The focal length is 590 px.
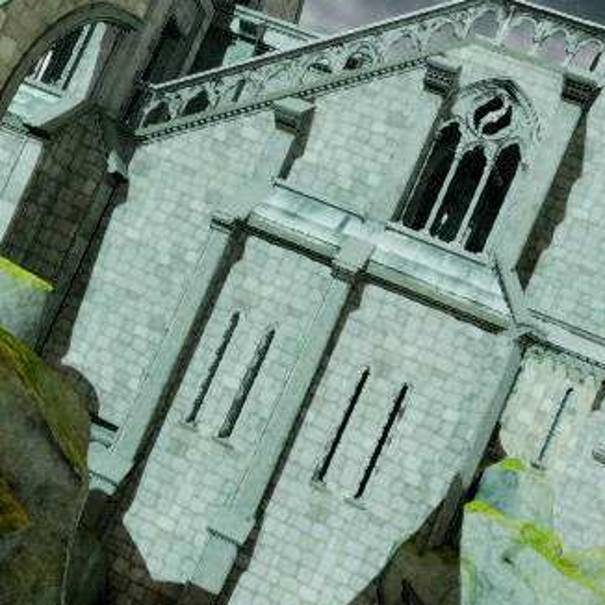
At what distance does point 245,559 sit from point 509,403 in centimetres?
825

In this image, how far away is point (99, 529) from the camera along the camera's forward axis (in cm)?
1331

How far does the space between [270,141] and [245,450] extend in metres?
7.84

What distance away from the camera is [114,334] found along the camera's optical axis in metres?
16.0

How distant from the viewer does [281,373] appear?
46.0 ft

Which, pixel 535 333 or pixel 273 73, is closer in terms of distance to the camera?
pixel 535 333

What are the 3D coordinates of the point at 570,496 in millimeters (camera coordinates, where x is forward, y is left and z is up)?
(16225, -7729, -5607)

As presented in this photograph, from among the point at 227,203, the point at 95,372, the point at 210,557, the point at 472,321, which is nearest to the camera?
the point at 210,557

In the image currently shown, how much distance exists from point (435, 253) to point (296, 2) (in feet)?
53.0

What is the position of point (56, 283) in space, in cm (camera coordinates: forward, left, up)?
(1575, 630, 41)

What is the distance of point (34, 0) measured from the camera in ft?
43.7

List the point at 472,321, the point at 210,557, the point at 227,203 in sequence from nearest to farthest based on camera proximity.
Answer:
the point at 210,557, the point at 472,321, the point at 227,203

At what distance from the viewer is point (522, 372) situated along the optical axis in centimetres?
1619

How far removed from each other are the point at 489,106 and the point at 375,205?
5.39m

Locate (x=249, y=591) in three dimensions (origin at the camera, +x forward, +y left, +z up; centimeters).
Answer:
(1293, 118, -660)

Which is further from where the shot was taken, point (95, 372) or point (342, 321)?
point (95, 372)

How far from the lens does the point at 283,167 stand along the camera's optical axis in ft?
52.0

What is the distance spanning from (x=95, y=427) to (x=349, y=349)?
6654 millimetres

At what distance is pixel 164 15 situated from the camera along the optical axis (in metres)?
17.6

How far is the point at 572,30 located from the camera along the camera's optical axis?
1544 centimetres

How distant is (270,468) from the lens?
13.0 meters

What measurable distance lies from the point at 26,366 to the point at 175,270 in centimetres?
880

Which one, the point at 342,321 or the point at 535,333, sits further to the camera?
the point at 342,321
